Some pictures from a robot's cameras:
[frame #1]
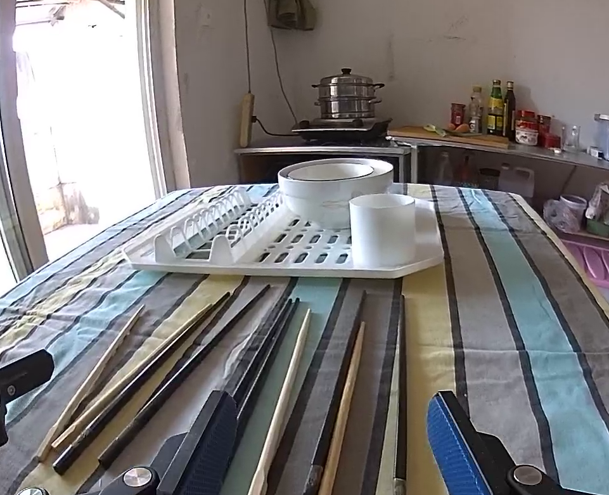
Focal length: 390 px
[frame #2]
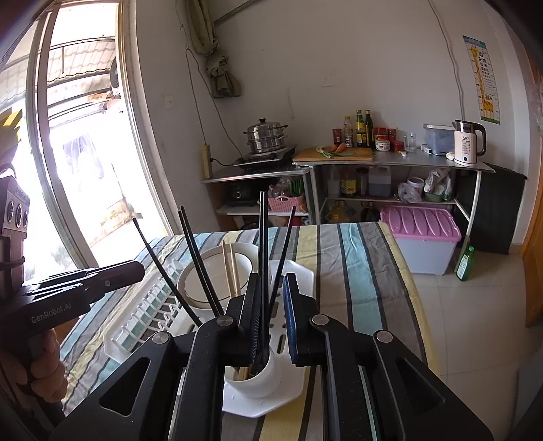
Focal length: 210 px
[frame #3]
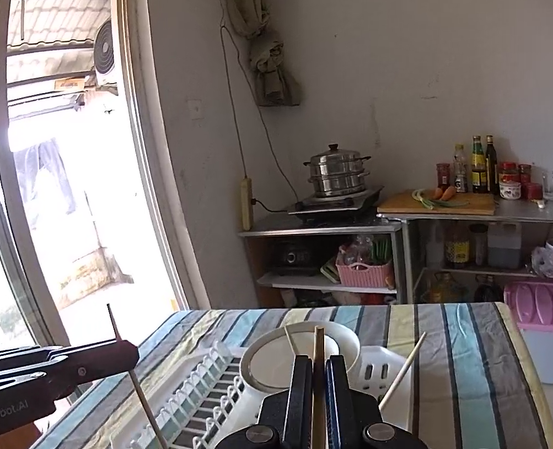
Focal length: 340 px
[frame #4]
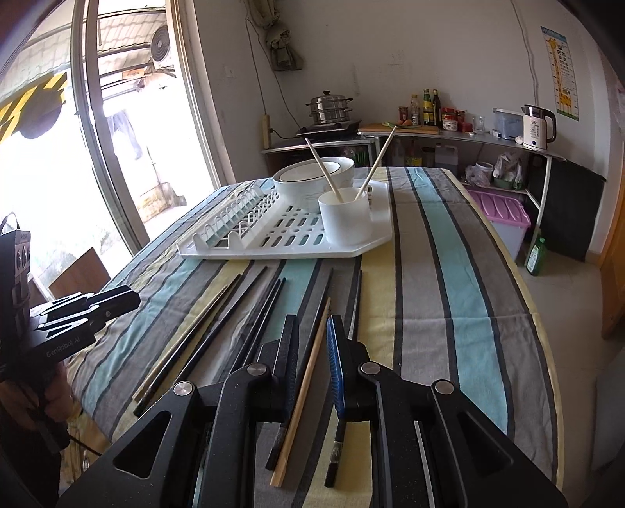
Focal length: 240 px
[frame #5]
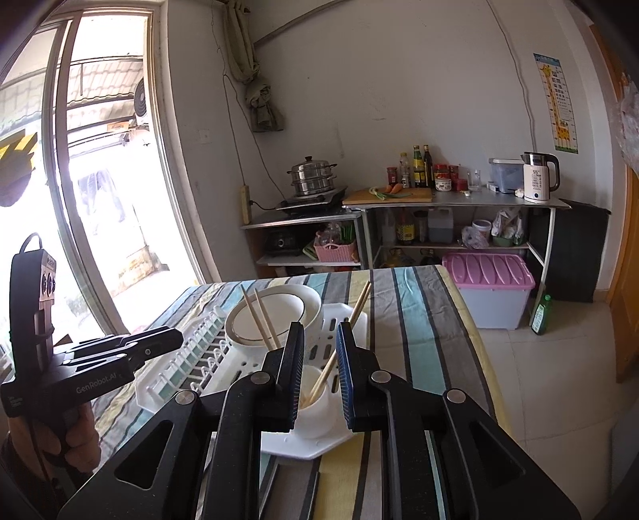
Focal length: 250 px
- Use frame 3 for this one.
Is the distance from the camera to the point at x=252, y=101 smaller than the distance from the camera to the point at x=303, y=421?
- No
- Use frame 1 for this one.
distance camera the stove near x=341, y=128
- 1.44 metres
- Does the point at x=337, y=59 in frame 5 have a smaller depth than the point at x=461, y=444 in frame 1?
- No
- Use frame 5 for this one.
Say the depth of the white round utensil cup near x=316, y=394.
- 0.23 metres
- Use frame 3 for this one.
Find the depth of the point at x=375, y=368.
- 0.43 metres
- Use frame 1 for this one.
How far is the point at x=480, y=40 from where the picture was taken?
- 1.43 metres
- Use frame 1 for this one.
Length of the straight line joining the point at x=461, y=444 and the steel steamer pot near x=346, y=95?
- 1.57 metres
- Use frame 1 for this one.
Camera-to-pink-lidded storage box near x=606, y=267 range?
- 1.17 metres
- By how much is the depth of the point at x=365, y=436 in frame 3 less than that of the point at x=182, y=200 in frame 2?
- 1.17 metres
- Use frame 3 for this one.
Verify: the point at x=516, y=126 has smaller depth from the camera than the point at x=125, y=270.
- Yes
